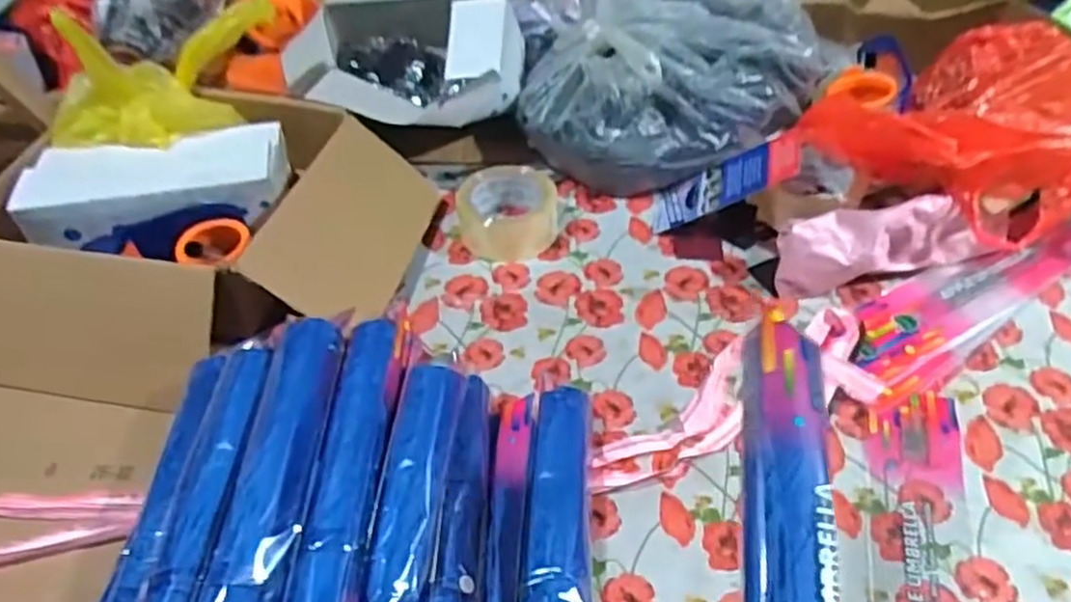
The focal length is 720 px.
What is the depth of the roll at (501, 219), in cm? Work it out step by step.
Edges: (456, 213), (559, 213)
Actual size ≈ 11.1 cm
Size in the image = 559 − 456 = 103 px
Distance = focal length × actual size / size in the image = 720 × 11.1 / 103 = 77.6 cm
